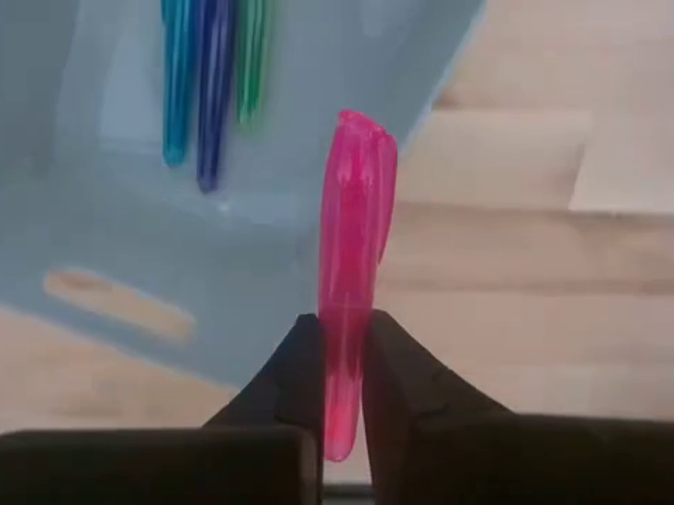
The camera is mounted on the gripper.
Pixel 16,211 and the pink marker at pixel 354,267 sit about 15.2 cm from each other.
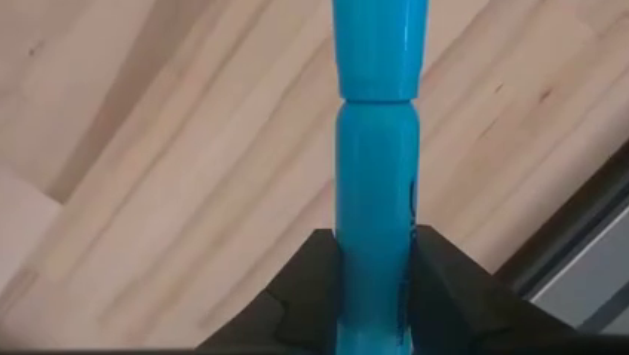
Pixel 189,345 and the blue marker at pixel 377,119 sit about 29.3 cm from each other.
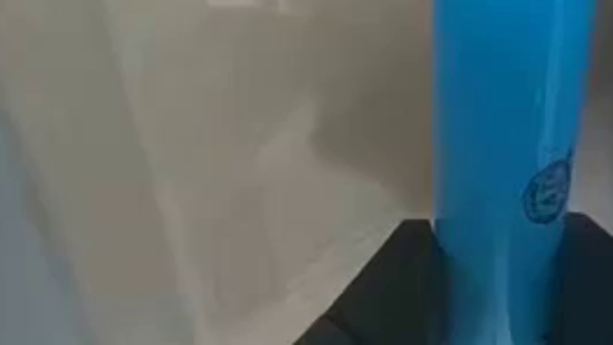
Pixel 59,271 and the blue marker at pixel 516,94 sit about 8.8 cm from each other.
